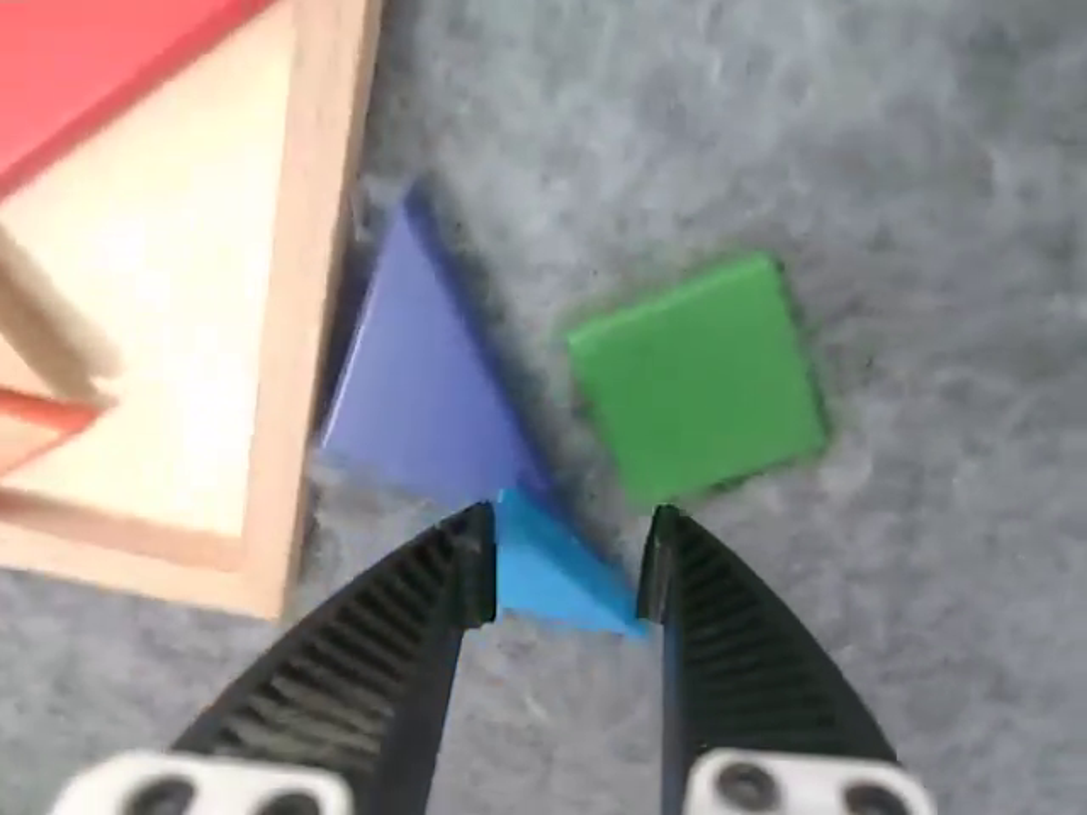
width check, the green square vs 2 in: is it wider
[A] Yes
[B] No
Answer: B
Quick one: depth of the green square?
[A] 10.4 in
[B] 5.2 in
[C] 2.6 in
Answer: B
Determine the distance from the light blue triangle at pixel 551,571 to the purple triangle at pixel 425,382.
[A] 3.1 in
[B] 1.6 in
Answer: B
